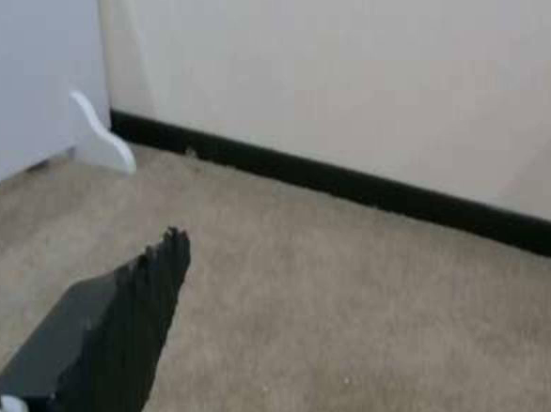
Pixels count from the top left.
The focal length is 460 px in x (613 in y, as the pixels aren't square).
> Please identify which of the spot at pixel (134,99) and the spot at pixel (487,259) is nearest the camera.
spot at pixel (487,259)
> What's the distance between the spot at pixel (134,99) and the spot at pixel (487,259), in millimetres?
812
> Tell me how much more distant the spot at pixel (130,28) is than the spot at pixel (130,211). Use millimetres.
178
